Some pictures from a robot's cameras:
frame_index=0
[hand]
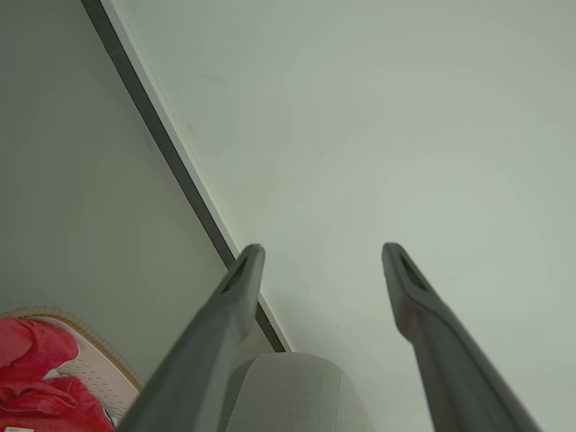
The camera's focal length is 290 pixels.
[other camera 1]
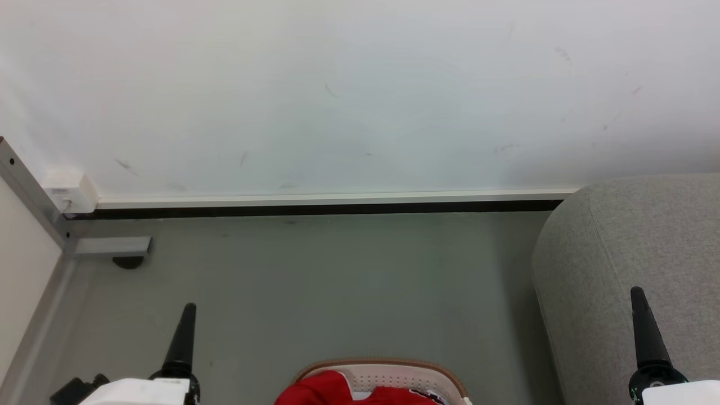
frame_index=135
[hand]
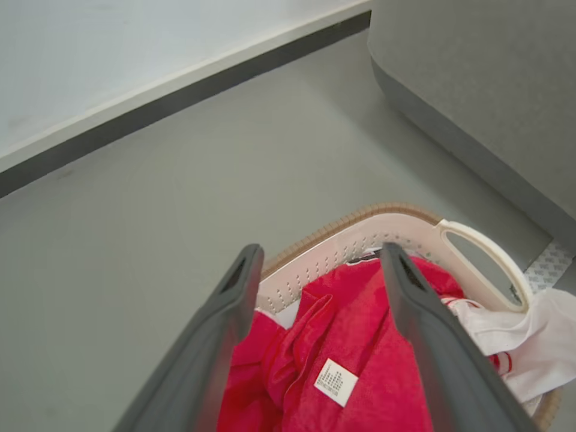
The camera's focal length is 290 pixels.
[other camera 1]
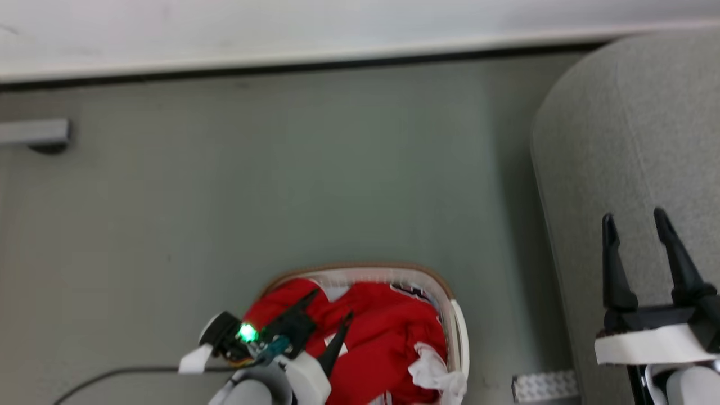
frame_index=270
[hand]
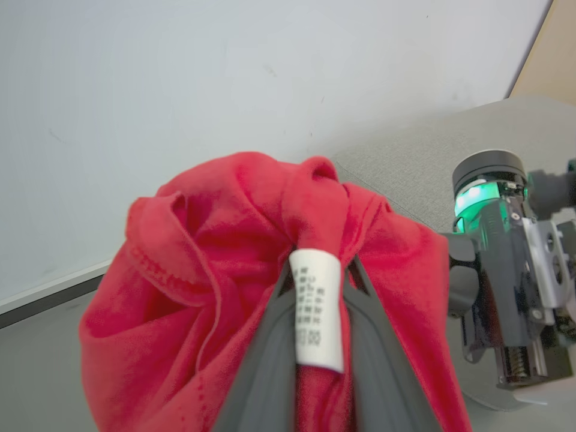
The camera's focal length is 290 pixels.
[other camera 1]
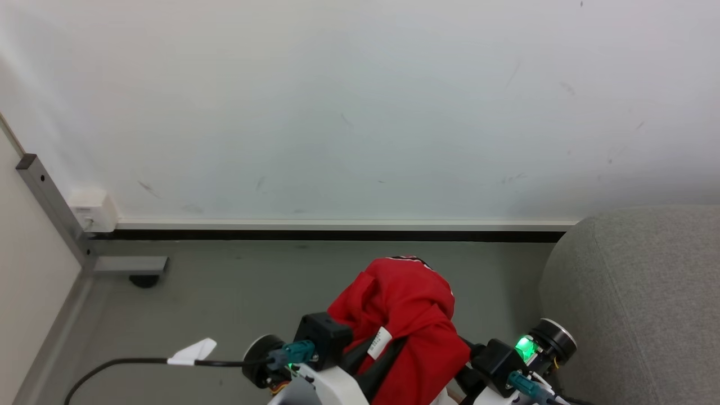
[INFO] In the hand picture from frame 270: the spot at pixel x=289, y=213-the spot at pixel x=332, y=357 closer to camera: the spot at pixel x=332, y=357
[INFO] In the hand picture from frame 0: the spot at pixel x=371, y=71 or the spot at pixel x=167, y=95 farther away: the spot at pixel x=167, y=95
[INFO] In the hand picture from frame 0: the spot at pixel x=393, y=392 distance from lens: 1.00 metres
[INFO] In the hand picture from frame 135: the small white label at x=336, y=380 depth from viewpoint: 0.25 metres
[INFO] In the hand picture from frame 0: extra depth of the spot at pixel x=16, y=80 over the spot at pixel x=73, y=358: 0.13 metres
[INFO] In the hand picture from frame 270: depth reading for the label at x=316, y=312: 0.07 metres
